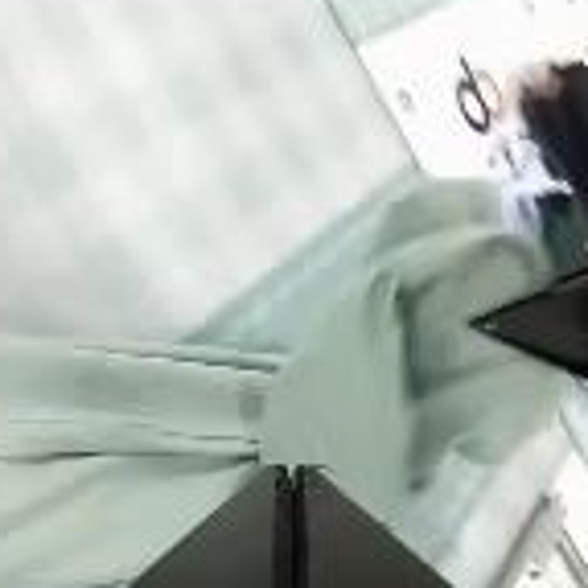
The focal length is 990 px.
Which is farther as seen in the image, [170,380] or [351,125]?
[351,125]

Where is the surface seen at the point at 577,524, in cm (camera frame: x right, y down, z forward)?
(26.5, 21.5, 91.1)

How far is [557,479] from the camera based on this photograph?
2.998 ft

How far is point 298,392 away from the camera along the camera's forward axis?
68.6 centimetres

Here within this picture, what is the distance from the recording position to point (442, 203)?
3.014 feet

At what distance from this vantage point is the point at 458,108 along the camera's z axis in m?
1.018

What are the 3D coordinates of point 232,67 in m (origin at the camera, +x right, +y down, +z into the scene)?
(-0.047, -0.173, 0.768)

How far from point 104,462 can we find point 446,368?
0.289 meters

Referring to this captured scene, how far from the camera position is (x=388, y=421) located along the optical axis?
2.436 ft

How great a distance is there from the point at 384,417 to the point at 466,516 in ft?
0.412

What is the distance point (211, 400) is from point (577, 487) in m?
0.456

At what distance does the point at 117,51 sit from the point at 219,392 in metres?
0.243

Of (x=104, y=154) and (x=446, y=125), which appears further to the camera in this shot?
(x=446, y=125)

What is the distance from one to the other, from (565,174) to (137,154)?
638mm

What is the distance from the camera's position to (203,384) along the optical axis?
63.8 centimetres

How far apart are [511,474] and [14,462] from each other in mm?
487

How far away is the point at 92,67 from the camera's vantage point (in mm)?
658

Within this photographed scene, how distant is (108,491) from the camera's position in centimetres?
55.7

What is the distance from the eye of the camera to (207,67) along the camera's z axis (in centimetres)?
74.6

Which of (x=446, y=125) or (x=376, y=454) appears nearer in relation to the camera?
(x=376, y=454)

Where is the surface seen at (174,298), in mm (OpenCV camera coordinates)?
(-77, 3, 645)
